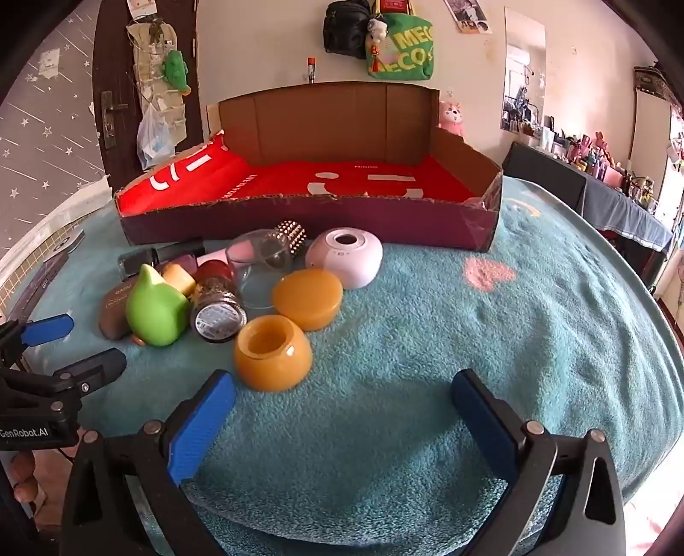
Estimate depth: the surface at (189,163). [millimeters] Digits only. 294
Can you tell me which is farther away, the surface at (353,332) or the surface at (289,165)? surface at (289,165)
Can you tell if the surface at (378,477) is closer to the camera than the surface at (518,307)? yep
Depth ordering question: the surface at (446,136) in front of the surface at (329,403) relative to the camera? nope
